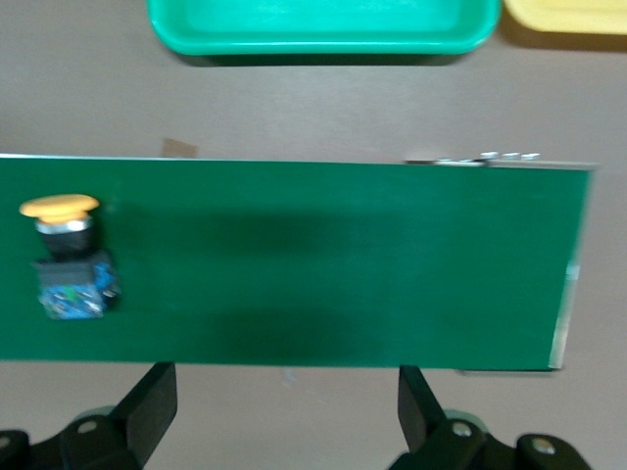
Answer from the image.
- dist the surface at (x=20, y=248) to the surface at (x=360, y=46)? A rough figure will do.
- My estimate is 28 centimeters.
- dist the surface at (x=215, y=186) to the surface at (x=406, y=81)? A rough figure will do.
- My estimate is 17 centimeters.
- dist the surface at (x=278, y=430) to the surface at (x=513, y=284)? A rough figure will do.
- My estimate is 26 centimeters.
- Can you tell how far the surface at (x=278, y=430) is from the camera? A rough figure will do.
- Estimated at 37 centimeters.
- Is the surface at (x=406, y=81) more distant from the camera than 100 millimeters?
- yep
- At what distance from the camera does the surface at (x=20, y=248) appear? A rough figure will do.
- I'd estimate 26 centimeters.
